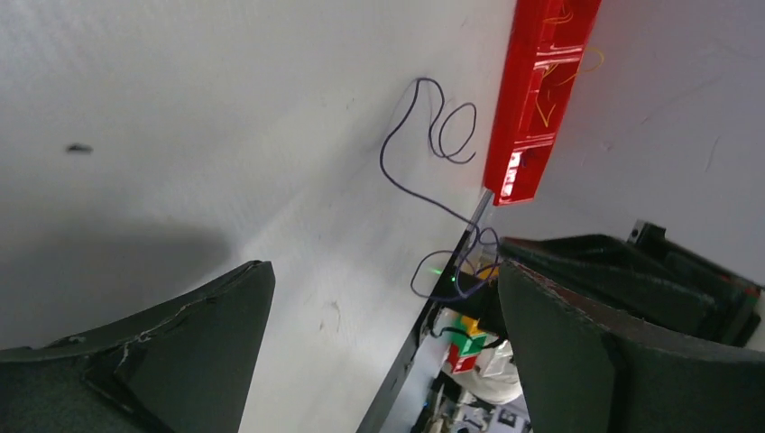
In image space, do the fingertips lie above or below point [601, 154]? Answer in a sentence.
In the picture, the fingertips are below point [601, 154].
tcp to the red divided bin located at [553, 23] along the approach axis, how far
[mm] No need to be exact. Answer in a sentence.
The red divided bin located at [553, 23] lies ahead of the gripper tips, along the gripper axis, by 362 millimeters.
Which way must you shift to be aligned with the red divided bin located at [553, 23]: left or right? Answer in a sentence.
Compared with the jaws, the red divided bin located at [553, 23] is off to the right.
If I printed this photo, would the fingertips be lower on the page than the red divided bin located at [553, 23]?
Yes.
